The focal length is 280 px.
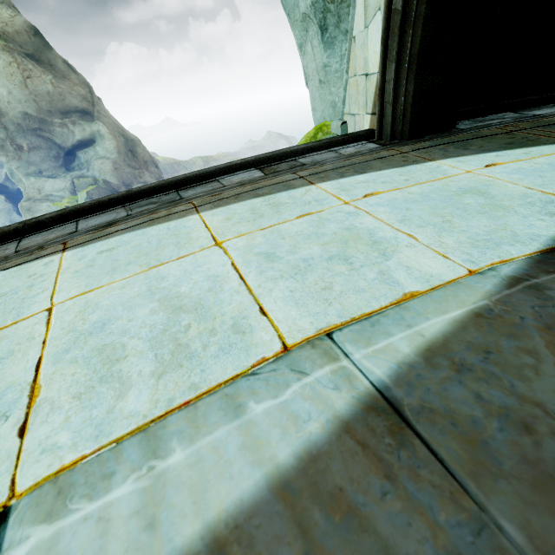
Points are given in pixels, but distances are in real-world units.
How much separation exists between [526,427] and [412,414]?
0.21 metres

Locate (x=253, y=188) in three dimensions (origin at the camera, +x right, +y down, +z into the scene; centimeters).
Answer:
(-21, -78, 243)

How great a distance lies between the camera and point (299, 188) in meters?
2.18

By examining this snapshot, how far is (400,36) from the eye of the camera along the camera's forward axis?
2.46 m

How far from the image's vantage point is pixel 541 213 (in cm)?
121

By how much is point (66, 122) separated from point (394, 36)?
41951 millimetres

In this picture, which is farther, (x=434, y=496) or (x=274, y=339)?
(x=274, y=339)

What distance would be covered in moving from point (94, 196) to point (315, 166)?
34.7 meters

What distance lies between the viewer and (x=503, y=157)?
6.29 ft

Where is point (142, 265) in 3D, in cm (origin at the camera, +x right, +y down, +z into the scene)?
(-74, -6, 152)

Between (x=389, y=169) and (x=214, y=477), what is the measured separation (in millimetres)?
2258

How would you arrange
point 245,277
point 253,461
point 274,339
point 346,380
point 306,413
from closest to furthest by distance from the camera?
point 253,461, point 306,413, point 346,380, point 274,339, point 245,277

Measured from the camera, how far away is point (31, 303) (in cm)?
139

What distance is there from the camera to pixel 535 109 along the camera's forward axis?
3.01 metres

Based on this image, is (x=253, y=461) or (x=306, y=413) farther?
(x=306, y=413)

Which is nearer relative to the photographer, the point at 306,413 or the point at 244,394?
the point at 306,413

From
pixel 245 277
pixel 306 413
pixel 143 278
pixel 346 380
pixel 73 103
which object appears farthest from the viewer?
pixel 73 103

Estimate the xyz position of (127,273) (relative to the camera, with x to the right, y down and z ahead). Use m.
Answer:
(-0.80, -0.02, 1.48)

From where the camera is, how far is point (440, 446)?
0.55m

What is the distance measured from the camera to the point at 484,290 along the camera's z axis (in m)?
0.89

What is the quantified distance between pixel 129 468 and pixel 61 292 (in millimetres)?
1175

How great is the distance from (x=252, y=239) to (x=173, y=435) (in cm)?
106

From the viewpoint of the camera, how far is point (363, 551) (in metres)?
0.45
